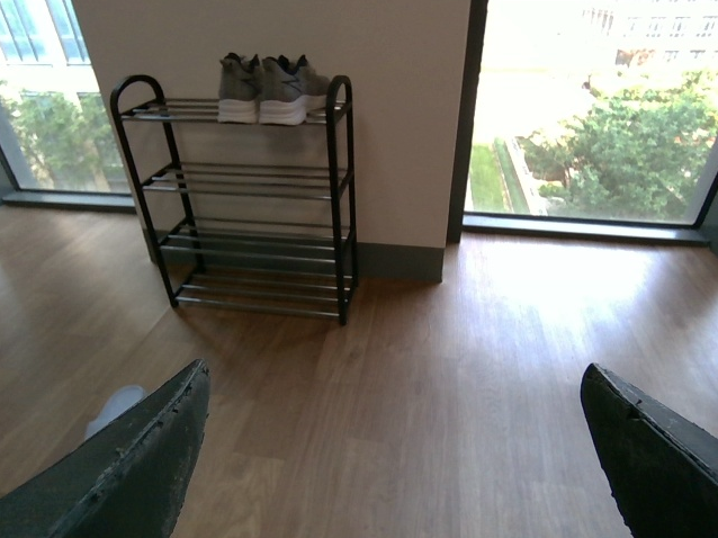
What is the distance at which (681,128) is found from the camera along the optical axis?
1.33 m

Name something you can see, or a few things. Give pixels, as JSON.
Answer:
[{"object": "black shoe rack", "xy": [253, 196]}]

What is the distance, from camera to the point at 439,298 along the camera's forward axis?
1238 millimetres

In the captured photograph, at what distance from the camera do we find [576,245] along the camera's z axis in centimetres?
146.7

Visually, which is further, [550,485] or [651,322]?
[651,322]

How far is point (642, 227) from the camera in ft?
4.87

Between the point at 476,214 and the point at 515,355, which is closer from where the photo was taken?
the point at 515,355

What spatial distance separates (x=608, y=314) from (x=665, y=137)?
0.61 m

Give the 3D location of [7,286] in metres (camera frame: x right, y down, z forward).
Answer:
(-1.064, 0.053, 1.342)

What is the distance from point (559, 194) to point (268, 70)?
1043 millimetres

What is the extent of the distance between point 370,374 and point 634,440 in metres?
0.95

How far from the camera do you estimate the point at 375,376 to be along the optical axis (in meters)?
1.00

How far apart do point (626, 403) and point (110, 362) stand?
1.19 m

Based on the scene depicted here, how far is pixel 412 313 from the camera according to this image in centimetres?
118.3

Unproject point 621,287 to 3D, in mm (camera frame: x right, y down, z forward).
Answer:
(752, 53, 1274)

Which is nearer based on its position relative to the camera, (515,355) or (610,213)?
(515,355)

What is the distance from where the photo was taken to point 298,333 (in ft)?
3.71

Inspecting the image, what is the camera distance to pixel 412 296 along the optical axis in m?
1.25
